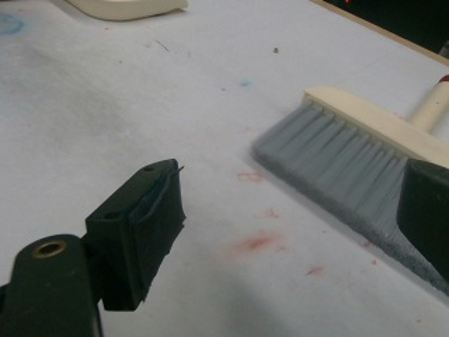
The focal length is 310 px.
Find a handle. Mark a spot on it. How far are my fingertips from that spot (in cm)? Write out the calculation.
Where the fingertips would meet: at (290, 186), depth ≈ 11.2 cm
Handle: at (427, 117), depth ≈ 23.6 cm
Forward = object depth − fingertip depth = 23.6 − 11.2 = 12.4 cm
Right of the fingertips ≈ 11.6 cm
Down from the fingertips ≈ -4.6 cm
Distance = √(forward² + right² + down²) = √(12.4² + 11.6² + (-4.6)²) = 17.6 cm
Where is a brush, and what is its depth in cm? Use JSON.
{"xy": [337, 149], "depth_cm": 19.7}
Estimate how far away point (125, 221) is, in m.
0.065
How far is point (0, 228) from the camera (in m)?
0.132
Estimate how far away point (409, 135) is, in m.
0.208
